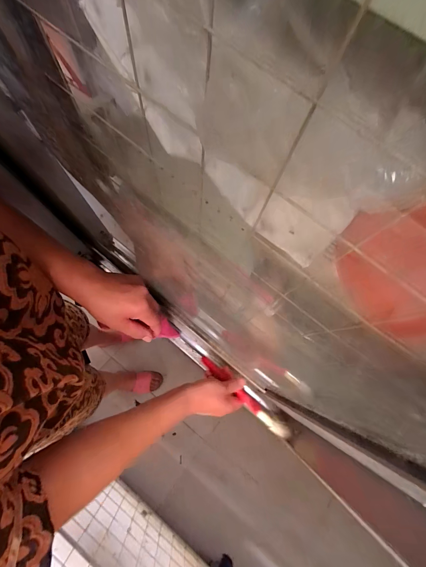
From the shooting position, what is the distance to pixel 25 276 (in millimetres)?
265

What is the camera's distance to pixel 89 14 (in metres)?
0.161

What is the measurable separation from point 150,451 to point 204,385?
95.0cm

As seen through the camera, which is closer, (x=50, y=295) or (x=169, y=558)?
(x=50, y=295)

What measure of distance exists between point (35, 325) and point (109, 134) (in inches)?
9.83

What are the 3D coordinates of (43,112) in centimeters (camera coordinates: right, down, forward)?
(-20.0, -20.2, 28.8)

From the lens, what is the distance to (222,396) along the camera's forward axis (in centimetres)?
41.4

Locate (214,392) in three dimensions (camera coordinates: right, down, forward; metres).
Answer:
(0.002, 0.182, 0.408)

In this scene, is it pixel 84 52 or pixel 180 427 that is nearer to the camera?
pixel 84 52

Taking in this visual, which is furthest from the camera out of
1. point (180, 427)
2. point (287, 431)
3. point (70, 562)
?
point (180, 427)

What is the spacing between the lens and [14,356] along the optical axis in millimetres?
227

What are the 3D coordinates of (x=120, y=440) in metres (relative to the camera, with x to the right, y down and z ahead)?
(-0.121, 0.206, 0.321)

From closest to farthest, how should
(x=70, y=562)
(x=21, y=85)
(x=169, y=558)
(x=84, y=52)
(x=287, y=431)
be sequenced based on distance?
(x=84, y=52) < (x=21, y=85) < (x=287, y=431) < (x=70, y=562) < (x=169, y=558)

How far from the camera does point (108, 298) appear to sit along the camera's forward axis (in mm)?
333

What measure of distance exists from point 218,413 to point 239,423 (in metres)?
0.836

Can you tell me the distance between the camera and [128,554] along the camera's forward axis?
0.722 metres

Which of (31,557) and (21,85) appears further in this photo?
(21,85)

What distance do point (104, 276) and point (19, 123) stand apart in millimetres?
207

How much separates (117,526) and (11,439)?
868 millimetres

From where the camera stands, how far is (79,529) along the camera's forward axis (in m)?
0.678

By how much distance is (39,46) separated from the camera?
0.729ft

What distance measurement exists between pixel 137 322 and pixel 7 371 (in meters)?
0.166

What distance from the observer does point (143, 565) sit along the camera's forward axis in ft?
2.385
